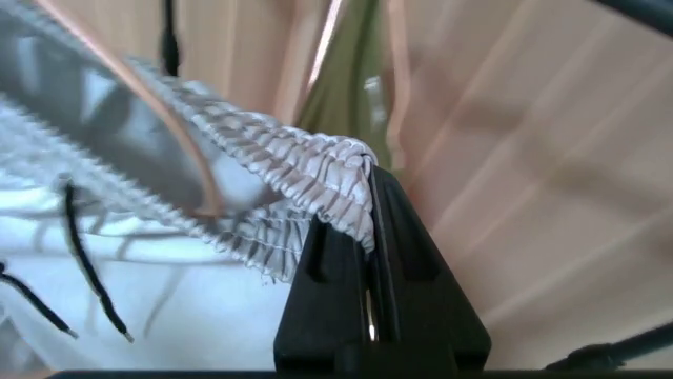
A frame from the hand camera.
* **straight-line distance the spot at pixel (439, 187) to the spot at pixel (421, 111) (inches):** 6.6
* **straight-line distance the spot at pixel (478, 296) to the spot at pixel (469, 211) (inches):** 11.2
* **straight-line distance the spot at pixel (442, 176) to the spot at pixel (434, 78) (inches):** 7.7
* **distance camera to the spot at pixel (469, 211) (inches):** 26.1
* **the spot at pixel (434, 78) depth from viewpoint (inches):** 20.4
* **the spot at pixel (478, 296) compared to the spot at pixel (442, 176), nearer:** spot at pixel (442, 176)
